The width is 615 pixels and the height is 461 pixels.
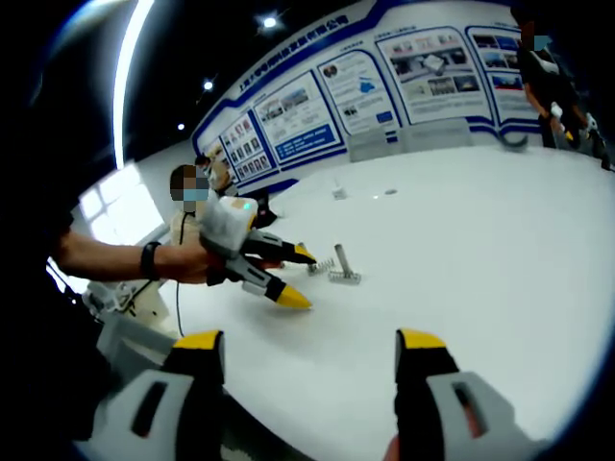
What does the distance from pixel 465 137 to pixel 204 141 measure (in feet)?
14.764

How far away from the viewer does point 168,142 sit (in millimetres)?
3408

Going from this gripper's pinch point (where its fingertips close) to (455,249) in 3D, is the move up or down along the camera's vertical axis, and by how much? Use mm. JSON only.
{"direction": "up", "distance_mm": 44}

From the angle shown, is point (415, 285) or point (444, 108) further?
point (444, 108)

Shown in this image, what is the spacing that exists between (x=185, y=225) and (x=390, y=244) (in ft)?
2.930

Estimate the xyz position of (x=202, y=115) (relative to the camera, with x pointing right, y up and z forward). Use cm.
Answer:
(-221.7, 250.1, 313.2)

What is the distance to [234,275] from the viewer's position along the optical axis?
252 mm

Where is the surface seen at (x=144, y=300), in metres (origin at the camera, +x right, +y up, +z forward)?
(-3.018, -1.131, 2.612)

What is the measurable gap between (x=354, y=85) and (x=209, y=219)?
227.1cm

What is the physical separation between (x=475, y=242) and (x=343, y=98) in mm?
2251

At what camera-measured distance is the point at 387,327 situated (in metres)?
0.206

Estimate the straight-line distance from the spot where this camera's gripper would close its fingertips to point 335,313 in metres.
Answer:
0.140

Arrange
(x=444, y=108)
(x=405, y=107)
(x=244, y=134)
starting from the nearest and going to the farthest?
1. (x=444, y=108)
2. (x=405, y=107)
3. (x=244, y=134)

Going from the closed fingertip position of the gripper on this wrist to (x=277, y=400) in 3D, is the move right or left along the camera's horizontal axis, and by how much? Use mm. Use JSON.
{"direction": "left", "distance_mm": 41}

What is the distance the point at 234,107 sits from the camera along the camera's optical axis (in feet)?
8.661

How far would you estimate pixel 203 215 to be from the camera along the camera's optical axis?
0.690 feet

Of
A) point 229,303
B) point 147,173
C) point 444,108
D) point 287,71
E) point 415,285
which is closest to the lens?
point 415,285

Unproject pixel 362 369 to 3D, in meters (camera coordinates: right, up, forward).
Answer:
(0.054, -0.136, 0.172)

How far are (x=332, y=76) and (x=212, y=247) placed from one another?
238.2cm

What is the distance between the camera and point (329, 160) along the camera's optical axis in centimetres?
248.6

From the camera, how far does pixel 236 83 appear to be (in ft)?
7.605

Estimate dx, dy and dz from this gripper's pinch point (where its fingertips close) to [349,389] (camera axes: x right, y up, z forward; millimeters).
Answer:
(34, -89, 31)

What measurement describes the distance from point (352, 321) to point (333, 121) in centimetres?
239.6

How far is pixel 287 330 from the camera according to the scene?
259 millimetres

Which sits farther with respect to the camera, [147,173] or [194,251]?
[147,173]

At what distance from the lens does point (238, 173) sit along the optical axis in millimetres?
3576

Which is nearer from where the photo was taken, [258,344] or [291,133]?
[258,344]
